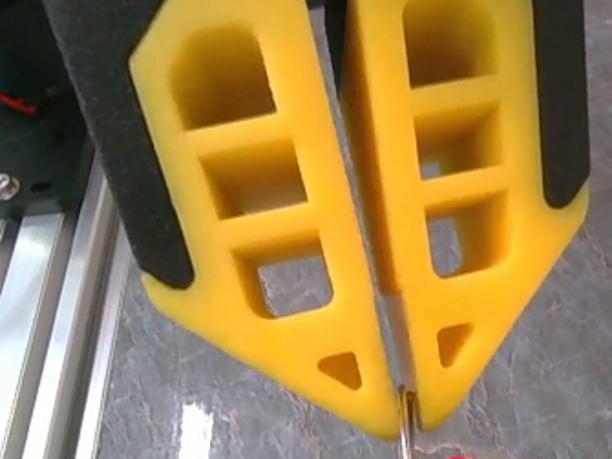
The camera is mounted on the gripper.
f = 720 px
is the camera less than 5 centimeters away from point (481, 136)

no

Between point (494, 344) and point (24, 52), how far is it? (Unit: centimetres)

35.9 centimeters

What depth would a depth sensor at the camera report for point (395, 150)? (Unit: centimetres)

8.6 centimeters

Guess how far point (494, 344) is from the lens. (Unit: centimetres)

9.2 centimeters

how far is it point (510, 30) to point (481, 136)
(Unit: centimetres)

1.4 centimeters

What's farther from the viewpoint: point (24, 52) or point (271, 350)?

point (24, 52)

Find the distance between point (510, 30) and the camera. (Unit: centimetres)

8.4 centimeters

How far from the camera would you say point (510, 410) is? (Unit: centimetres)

26.8 centimeters

